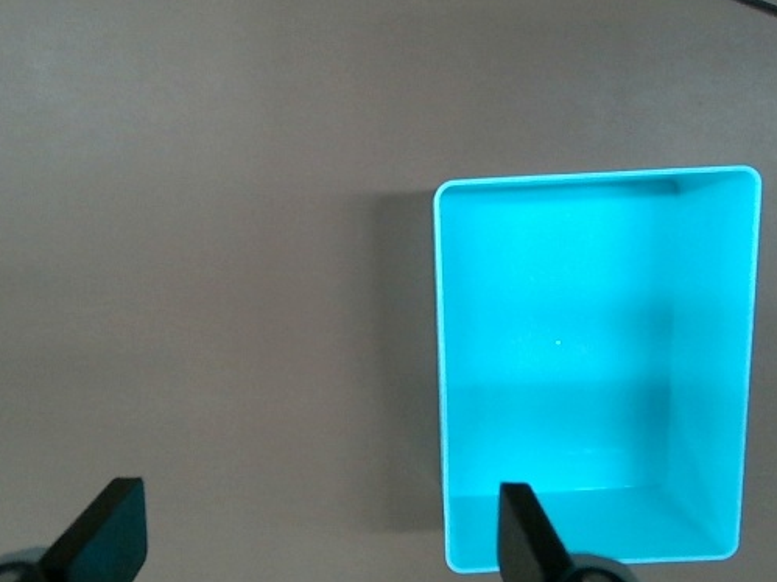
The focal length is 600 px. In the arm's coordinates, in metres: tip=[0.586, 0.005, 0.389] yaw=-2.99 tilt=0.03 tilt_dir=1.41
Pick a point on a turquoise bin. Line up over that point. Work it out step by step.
Turquoise bin: at (597, 290)
Where the gripper would land: (354, 280)
Offset right in the image: about 0.219 m
Offset up in the image: about -0.011 m
Image right, in the arm's axes = (cos(yaw), sin(yaw)) = (cos(-2.99), sin(-2.99)) = (-0.989, -0.151)
Image up, in the arm's axes = (-sin(yaw), cos(yaw)) = (0.151, -0.989)
Move = offset right * image right + offset up * image up = 0.219 * (-0.989, -0.151) + (-0.011) * (0.151, -0.989) = (-0.218, -0.022) m
Target = tip + move = (0.586, 0.005) + (-0.218, -0.022) = (0.368, -0.017) m
Distance to move = sqrt((-0.218)^2 + (-0.022)^2) = 0.219 m
Lined up before moving (within 0.02 m)? 0.219 >= 0.02, so no
